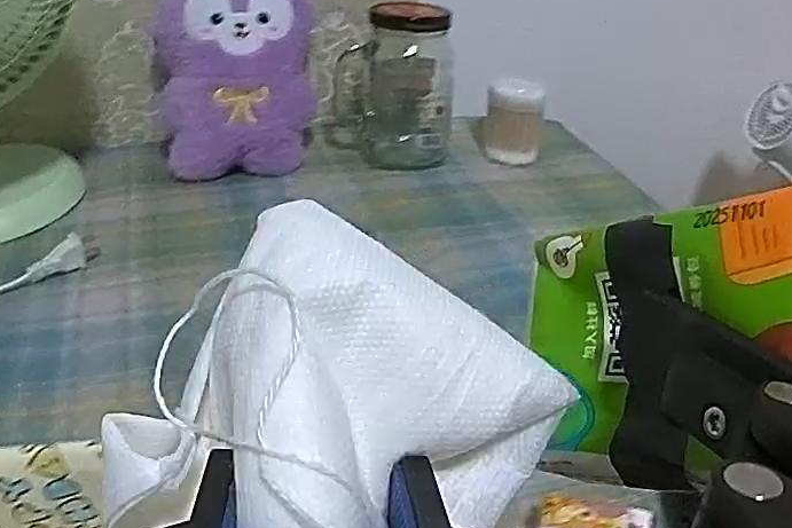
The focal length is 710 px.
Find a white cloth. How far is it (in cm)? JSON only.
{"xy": [338, 360], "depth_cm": 11.7}
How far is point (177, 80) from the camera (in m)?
0.58
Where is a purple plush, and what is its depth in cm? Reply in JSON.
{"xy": [230, 34], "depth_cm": 55.7}
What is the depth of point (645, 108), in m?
0.78
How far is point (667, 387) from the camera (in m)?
0.11
